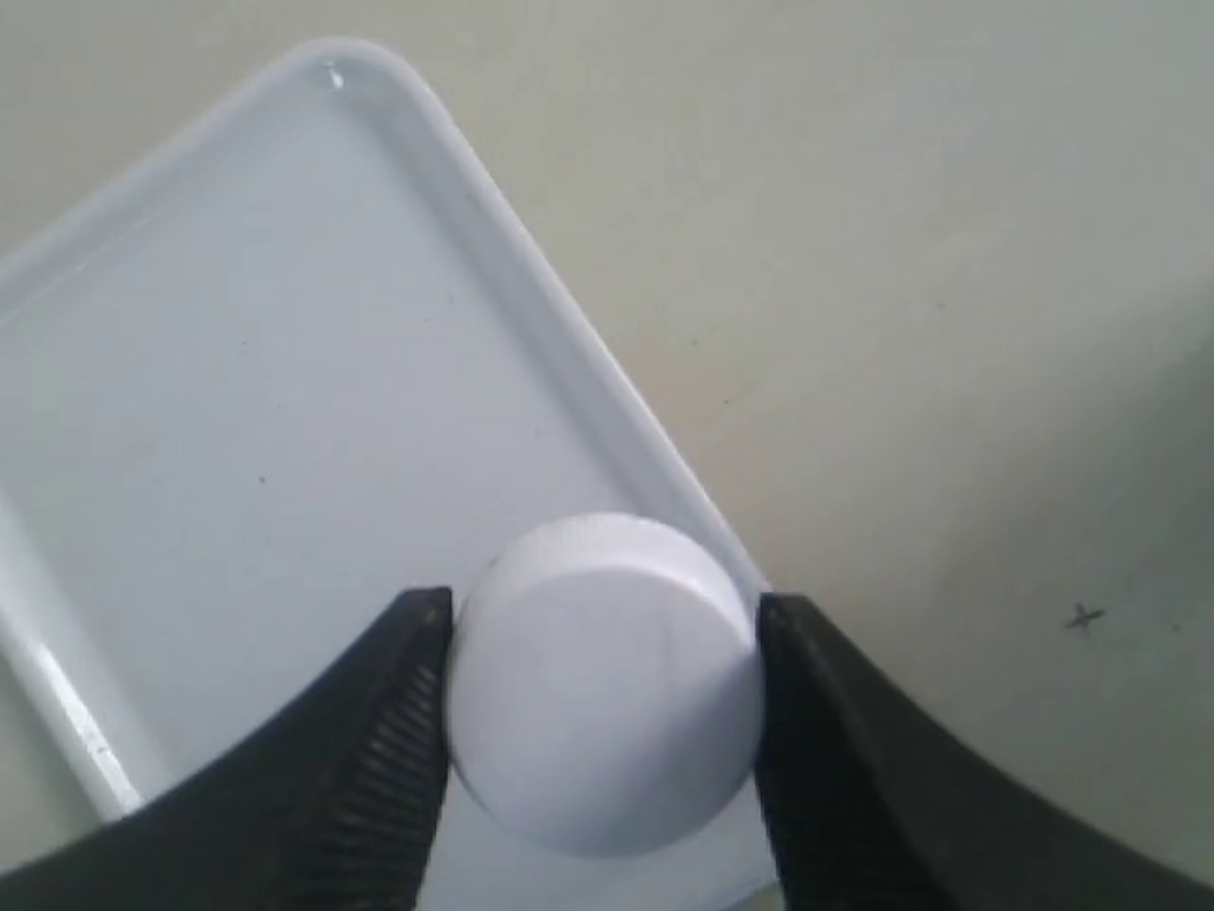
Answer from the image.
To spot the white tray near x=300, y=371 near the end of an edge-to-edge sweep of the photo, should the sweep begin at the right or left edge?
Right.
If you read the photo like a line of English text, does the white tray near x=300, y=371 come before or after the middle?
Before.
